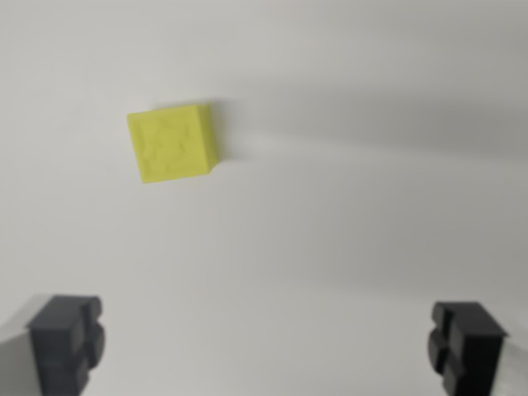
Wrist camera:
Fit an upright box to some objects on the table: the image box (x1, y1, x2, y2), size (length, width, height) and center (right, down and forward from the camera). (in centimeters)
1. yellow cube: [128, 105, 219, 182], [5.8, 5.3, 5.3], [-7.0, -4.8, 34.8] cm

